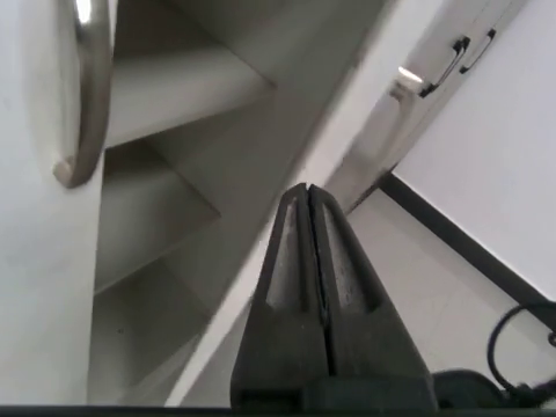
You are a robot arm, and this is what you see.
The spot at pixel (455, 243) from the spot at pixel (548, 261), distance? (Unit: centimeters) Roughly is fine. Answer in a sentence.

From the spot at pixel (455, 243) to the spot at pixel (548, 261) it is 24 centimeters.

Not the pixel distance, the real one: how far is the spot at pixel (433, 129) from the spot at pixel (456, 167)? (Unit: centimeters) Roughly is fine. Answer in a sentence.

distance from the spot at pixel (433, 129) to the spot at pixel (456, 167) is roughly 13 centimeters

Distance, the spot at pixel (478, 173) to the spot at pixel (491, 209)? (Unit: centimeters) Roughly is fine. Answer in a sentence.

The 3D distance between the spot at pixel (478, 173) and the spot at pixel (491, 209) comes to 11 centimeters.

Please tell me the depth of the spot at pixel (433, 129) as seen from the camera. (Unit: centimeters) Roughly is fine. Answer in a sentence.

The estimated depth of the spot at pixel (433, 129) from the camera is 103 centimeters.

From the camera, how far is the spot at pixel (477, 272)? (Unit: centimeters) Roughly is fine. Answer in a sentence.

Along the camera's viewing axis, the spot at pixel (477, 272) is 115 centimeters out.

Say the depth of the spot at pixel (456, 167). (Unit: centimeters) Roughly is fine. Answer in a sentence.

The camera sees the spot at pixel (456, 167) at a depth of 105 centimeters.

